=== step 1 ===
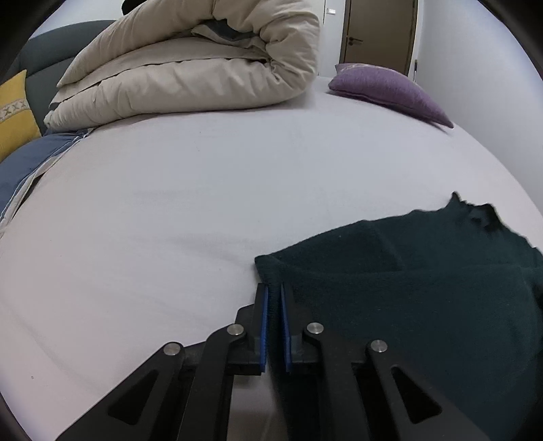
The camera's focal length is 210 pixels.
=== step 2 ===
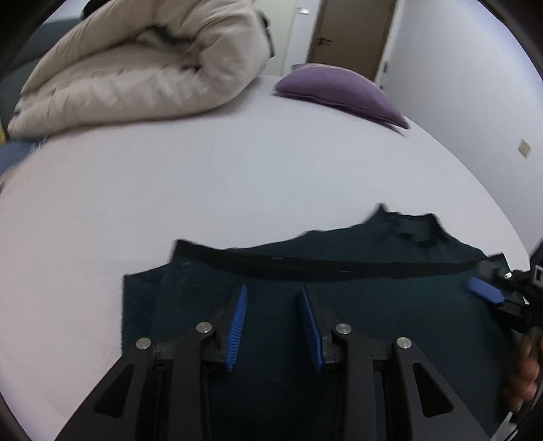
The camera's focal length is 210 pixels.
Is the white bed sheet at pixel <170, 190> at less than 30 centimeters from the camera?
yes
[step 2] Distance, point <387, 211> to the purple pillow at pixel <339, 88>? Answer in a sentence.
From point <387, 211> to the purple pillow at pixel <339, 88> it is 44.7 centimeters.
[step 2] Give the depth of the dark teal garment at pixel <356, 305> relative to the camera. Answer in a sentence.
The image puts the dark teal garment at pixel <356, 305> at a depth of 12.8 centimeters.
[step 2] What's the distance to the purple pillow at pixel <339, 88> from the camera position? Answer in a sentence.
The camera sees the purple pillow at pixel <339, 88> at a depth of 44.7 centimeters.
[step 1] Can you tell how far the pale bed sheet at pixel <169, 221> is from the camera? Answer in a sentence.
Along the camera's viewing axis, the pale bed sheet at pixel <169, 221> is 15.1 centimeters out.
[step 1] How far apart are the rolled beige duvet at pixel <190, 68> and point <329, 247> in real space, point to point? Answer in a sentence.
The actual distance between the rolled beige duvet at pixel <190, 68> and point <329, 247> is close to 40.5 centimeters.
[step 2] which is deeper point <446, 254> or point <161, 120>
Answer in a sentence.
Of the pair point <446, 254> and point <161, 120>, the one farther out is point <161, 120>.
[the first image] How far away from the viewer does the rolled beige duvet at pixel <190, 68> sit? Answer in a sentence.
The distance from the camera to the rolled beige duvet at pixel <190, 68> comes out to 28.2 centimeters.
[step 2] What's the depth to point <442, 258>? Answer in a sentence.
The depth at point <442, 258> is 16.8 centimeters.
